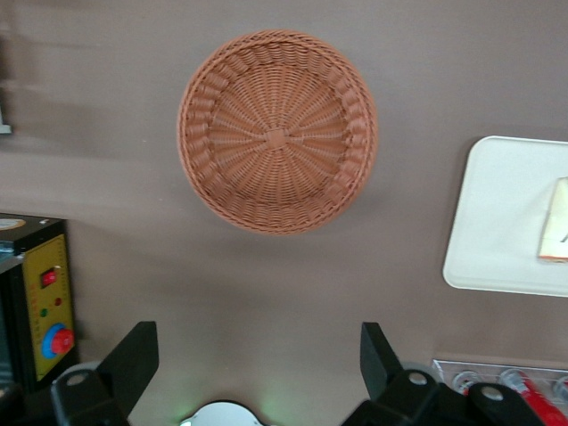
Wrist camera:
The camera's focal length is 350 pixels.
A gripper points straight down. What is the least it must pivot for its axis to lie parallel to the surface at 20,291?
Around 9 degrees.
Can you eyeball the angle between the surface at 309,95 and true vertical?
Around 87 degrees.
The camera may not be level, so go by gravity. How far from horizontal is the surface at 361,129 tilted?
Around 63 degrees.
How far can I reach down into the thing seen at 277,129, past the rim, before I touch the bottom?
Around 4.8 cm.
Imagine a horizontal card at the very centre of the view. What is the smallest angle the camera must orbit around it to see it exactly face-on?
Around 15 degrees.
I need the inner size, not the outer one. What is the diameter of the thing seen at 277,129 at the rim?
Around 27.6 cm.
